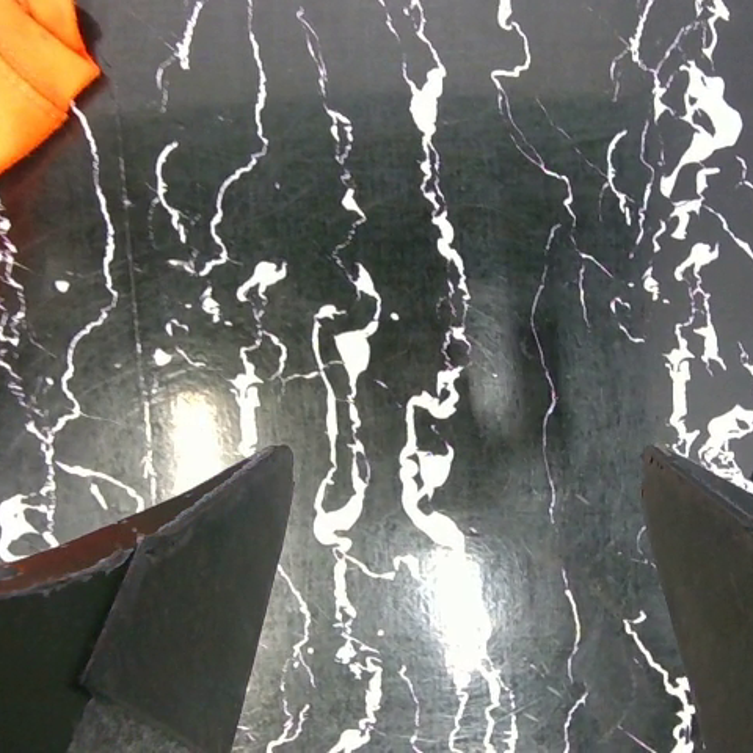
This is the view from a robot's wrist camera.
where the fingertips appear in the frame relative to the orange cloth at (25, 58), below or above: Below.
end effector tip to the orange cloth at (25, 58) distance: 23.5 cm.
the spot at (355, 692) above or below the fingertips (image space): Below.
